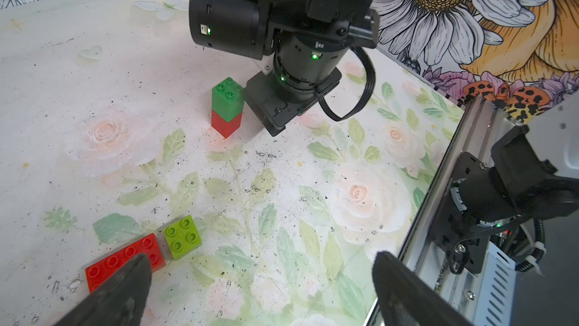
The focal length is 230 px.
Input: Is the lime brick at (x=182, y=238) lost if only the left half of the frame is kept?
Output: no
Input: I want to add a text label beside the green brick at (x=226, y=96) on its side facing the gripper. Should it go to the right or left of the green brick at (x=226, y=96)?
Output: right
